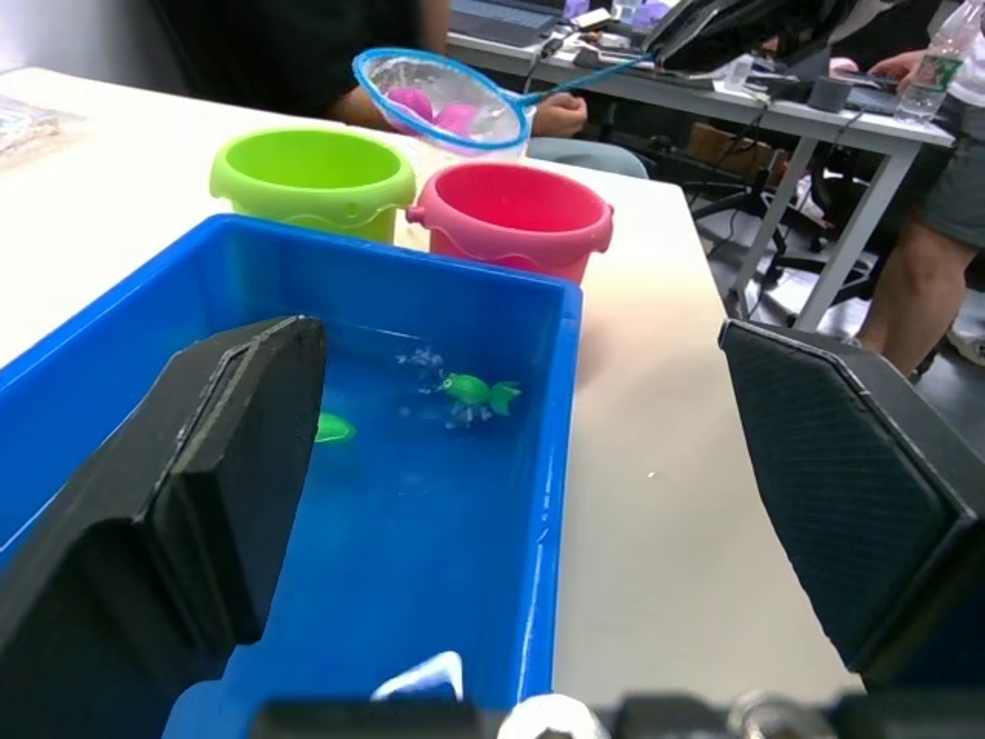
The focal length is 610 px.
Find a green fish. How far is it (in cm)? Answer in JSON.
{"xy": [467, 388], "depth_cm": 30.8}
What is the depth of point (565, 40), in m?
1.16
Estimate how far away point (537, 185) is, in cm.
39.5
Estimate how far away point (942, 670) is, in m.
0.06
